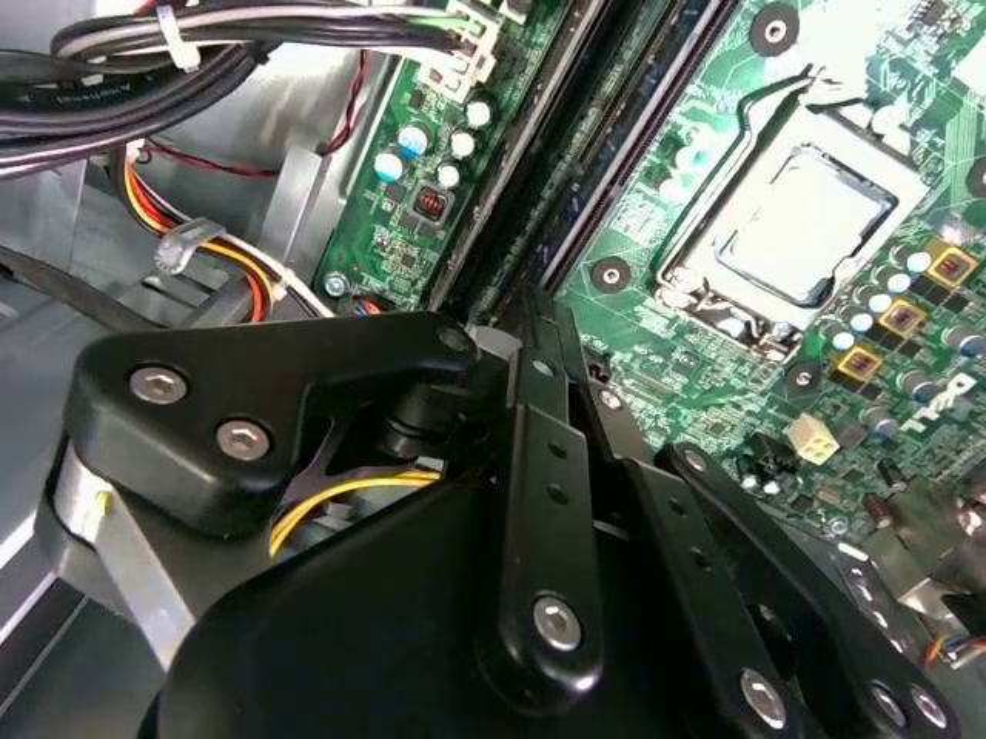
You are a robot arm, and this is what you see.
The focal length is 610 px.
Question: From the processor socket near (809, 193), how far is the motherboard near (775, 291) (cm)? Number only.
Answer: 3.0

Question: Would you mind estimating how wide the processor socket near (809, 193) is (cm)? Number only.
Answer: 5.2

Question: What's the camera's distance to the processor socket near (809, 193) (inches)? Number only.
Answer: 6.5

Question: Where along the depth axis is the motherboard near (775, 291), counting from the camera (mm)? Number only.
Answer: 182

